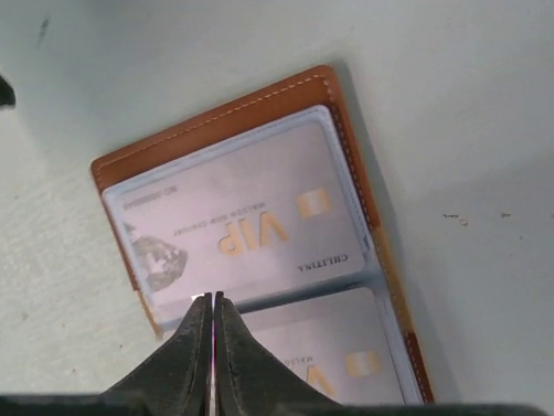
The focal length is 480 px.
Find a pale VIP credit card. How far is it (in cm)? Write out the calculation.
Pixel: (237, 221)
Endpoints: (132, 263), (351, 184)
Apparent size = sqrt((351 - 132)**2 + (263 - 184)**2) = 233 px
Physical size ~ 9.1 cm
Distance = focal length * physical size / apparent size = 480 * 9.1 / 233 = 18.7 cm
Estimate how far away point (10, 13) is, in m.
0.196
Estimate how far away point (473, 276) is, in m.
0.165
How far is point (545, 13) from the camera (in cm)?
13.9
